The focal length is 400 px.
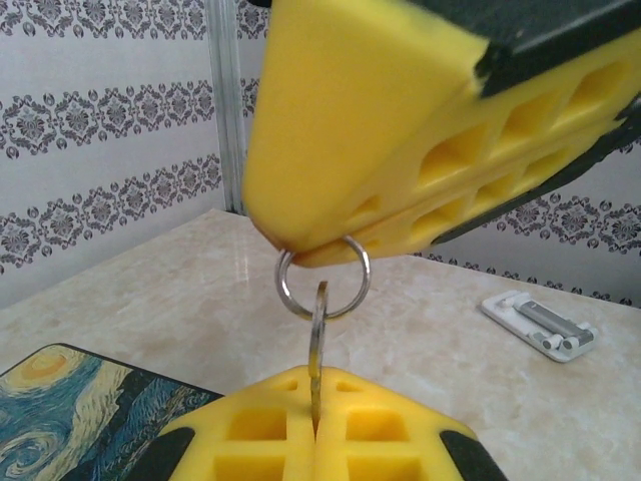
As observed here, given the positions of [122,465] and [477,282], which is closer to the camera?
[122,465]

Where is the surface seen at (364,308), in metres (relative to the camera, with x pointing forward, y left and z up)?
(0.484, -0.061, -0.079)

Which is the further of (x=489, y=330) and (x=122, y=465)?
(x=489, y=330)

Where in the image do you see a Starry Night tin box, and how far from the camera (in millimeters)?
(70, 401), 247 millimeters

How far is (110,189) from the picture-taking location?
1.947ft

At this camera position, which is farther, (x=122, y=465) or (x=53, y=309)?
(x=53, y=309)

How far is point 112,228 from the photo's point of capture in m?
0.609

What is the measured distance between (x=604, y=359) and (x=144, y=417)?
43.4 centimetres

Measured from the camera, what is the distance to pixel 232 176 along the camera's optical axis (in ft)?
2.633

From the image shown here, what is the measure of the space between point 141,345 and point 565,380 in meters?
0.431

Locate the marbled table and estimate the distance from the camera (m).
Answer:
(201,301), 0.498 m

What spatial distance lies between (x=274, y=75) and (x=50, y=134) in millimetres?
572

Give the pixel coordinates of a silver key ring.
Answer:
[281,288]

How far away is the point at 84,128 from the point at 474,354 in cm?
57.2

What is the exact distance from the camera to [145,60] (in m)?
0.600

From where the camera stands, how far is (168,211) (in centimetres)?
69.7

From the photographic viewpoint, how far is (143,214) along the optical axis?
0.654m

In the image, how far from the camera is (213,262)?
589mm

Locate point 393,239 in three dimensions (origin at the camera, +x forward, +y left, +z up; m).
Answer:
(0.073, -0.015, 0.001)

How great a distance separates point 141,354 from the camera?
0.409 meters
